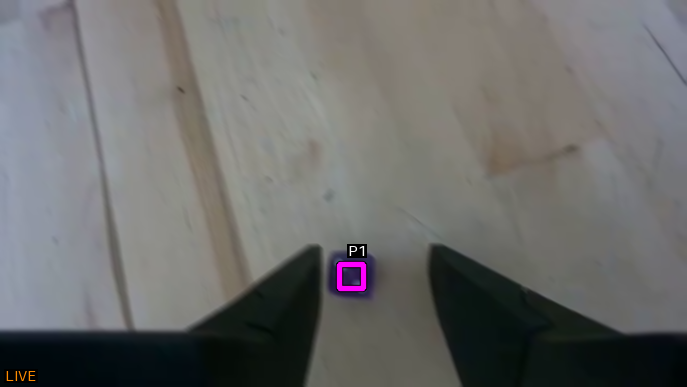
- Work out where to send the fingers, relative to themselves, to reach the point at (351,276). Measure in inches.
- 0.3 inches to the left, 0.1 inches down and 0.3 inches back in the hand's frame.
